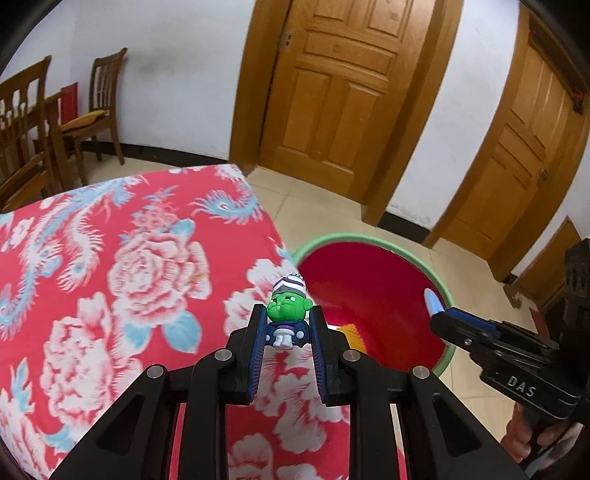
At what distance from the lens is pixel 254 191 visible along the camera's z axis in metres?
1.322

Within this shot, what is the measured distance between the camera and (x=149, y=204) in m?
0.265

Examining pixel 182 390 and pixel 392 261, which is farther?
pixel 392 261

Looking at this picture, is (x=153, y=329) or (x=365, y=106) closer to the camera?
(x=153, y=329)

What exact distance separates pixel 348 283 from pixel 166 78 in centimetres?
153.2

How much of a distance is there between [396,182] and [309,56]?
2.961ft

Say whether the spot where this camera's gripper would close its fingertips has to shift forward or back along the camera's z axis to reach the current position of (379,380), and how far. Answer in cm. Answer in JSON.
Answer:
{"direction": "back", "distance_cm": 6.7}

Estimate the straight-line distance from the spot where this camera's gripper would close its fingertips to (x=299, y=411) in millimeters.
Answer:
86

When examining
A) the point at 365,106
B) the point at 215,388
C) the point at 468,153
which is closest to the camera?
the point at 215,388

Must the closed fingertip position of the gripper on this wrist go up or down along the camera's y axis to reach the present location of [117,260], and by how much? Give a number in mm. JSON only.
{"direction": "up", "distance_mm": 26}

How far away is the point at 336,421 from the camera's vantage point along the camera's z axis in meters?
0.139

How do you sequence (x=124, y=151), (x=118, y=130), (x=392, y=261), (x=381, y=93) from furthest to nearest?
(x=124, y=151)
(x=118, y=130)
(x=381, y=93)
(x=392, y=261)

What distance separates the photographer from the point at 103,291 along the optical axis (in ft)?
0.543

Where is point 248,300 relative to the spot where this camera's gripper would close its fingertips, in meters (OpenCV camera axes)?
(-0.037, 0.009, 0.072)

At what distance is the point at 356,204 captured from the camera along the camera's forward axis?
1476 mm

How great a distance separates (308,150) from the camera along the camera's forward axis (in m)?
1.376

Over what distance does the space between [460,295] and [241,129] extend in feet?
5.330

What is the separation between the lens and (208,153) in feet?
4.230

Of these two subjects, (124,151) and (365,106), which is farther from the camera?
(124,151)

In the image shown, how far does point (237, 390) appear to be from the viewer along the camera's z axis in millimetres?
65

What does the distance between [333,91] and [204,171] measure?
115.4 cm

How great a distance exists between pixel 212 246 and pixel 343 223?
1.125 metres

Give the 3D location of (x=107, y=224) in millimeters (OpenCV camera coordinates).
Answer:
(-234, -36, 223)

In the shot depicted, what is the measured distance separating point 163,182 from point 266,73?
117.5cm

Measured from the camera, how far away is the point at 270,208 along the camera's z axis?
48.64 inches

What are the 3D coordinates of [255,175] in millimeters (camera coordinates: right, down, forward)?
(-231, -517, 1452)

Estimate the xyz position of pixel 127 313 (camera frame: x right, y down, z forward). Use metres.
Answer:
(-0.145, 0.054, 0.160)
